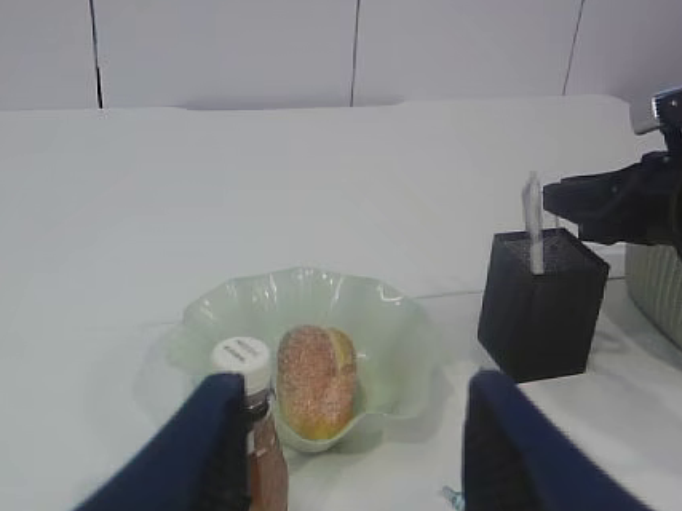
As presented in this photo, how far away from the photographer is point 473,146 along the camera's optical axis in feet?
3.850

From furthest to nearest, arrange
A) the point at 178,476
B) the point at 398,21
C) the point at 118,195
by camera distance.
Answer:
the point at 398,21, the point at 118,195, the point at 178,476

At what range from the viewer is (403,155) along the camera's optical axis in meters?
1.126

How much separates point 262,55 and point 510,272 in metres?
0.713

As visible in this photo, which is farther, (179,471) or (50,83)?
(50,83)

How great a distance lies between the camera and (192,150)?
1099 millimetres

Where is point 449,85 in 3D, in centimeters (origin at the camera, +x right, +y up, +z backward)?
(18.8, 29.5, -135.0)

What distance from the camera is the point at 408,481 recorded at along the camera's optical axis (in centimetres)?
57.2

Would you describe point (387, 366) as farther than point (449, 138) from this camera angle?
No

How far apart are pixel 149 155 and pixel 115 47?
21.2 centimetres

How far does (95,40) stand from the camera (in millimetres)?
1156

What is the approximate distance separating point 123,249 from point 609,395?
506 millimetres

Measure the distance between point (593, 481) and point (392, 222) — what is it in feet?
2.796

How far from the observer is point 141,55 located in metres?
1.183

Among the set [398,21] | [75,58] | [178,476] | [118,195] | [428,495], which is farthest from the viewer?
[398,21]

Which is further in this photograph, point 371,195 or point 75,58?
point 75,58

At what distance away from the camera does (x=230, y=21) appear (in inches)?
46.87

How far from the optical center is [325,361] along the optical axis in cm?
58.9

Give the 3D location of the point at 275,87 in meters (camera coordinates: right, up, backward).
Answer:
(-0.107, 0.275, -1.268)

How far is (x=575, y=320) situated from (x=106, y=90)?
0.834 meters

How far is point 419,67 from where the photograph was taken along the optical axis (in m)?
1.316

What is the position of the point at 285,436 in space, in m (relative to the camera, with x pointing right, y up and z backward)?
(-0.041, -0.132, -0.581)

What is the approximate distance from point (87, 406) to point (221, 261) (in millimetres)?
249
